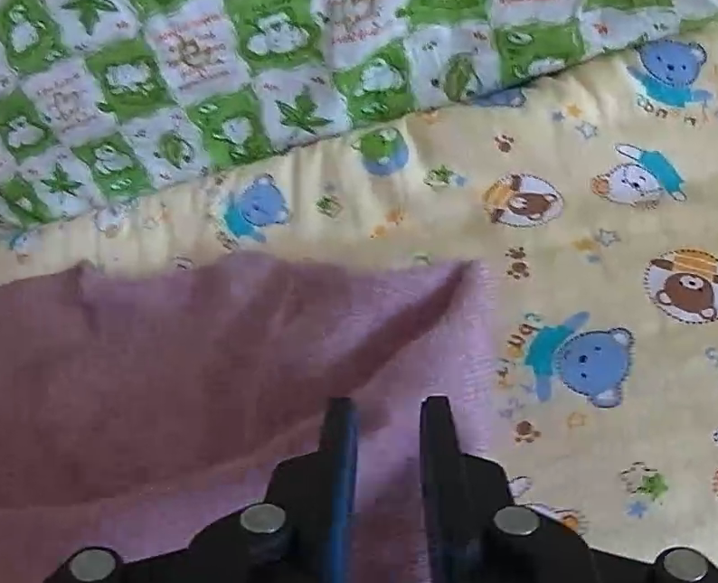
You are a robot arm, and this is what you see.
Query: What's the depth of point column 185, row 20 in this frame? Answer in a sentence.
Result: Measured from the camera, point column 185, row 20 is 21.8 cm away.
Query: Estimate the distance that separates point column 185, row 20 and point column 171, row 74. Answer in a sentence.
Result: distance from point column 185, row 20 to point column 171, row 74 is roughly 3.0 cm
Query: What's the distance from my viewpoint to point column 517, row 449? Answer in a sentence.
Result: From the look of it, point column 517, row 449 is 15.6 cm from the camera.
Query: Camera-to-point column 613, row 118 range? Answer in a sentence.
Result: In this image, the depth of point column 613, row 118 is roughly 20.0 cm.
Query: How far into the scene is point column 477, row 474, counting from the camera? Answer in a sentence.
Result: From where the picture was taken, point column 477, row 474 is about 9.3 cm away.
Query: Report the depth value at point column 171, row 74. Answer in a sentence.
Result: Point column 171, row 74 is at a depth of 23.9 cm.
